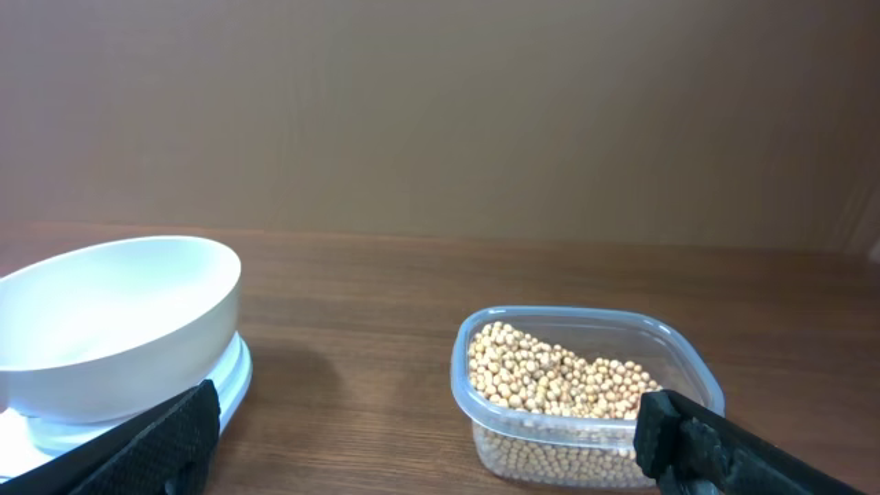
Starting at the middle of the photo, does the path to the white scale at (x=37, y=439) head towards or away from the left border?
Towards

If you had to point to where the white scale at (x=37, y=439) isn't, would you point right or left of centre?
Right

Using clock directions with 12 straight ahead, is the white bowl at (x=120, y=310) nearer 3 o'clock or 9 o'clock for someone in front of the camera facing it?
3 o'clock

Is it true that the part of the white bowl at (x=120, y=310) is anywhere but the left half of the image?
No

